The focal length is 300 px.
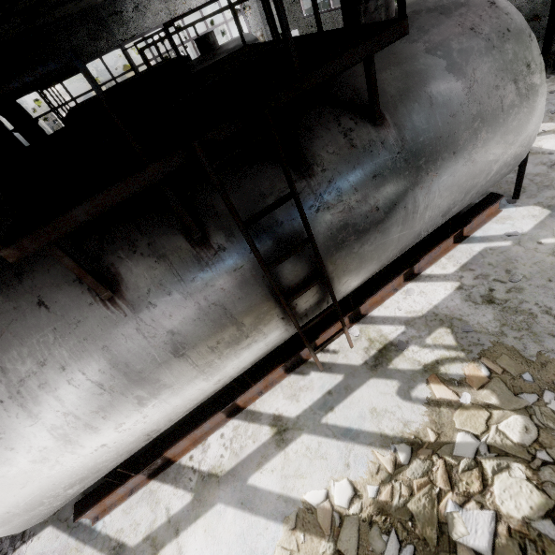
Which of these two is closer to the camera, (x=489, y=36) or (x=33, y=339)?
(x=33, y=339)

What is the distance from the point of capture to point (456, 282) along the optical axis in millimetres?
5162

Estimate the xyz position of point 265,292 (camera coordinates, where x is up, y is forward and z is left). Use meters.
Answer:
(-0.17, 3.48, 0.14)

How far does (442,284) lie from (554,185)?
3.30 metres

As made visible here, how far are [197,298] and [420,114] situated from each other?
344 centimetres

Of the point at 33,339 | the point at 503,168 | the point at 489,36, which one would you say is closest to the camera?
the point at 33,339

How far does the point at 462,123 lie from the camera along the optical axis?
147 inches

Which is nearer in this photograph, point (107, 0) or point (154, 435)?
point (154, 435)

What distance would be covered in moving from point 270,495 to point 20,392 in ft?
10.5

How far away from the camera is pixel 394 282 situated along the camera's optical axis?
5412 millimetres

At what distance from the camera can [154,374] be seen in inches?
131

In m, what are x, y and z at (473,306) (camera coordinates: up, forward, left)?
(-0.46, 4.77, -3.16)

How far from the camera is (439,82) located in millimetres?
3613

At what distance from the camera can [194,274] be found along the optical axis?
10.4 feet

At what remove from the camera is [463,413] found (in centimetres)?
384

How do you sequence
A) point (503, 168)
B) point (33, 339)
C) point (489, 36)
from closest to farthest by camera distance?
1. point (33, 339)
2. point (489, 36)
3. point (503, 168)

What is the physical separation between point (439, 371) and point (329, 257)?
95.5 inches

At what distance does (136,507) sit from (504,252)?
7307 mm

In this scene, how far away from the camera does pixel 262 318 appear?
3.64 meters

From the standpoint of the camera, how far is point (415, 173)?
3.71 meters

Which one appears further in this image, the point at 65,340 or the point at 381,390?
the point at 381,390

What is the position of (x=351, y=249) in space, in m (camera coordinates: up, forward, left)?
(0.36, 3.77, -0.94)

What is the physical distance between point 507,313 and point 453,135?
2791mm
